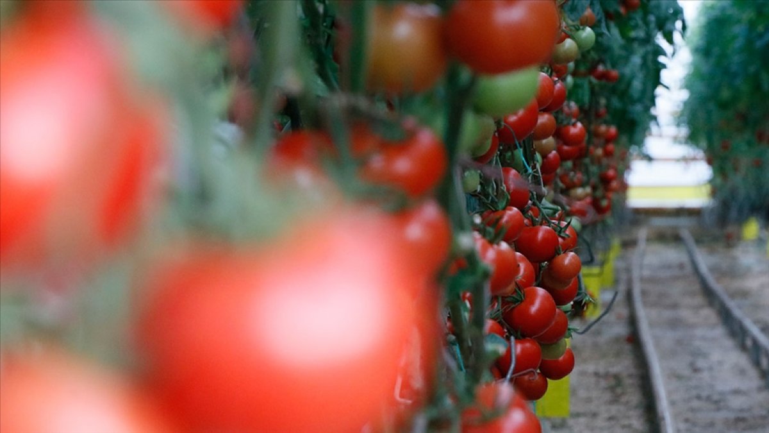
Of the pair the surface at (x=423, y=111) and the blurred foreground tomato near (x=282, y=328), the one farther out is the surface at (x=423, y=111).
The scene depth at the surface at (x=450, y=18) is 42.5 cm.
The distance from the camera to the surface at (x=59, y=322) comes out to 31.7 cm.
Looking through the camera, the surface at (x=42, y=153) is about 31.3 cm away.
The vector from the blurred foreground tomato near (x=282, y=328) to the surface at (x=450, y=18) has a length of 14.5 cm.
